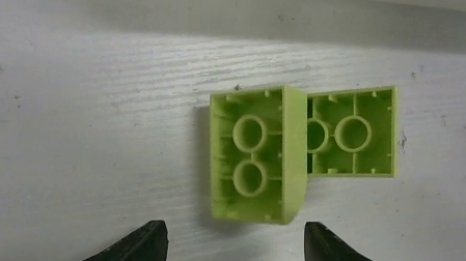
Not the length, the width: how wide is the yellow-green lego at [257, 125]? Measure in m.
0.035 m.
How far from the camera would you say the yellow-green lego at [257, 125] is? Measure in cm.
14.6 cm.
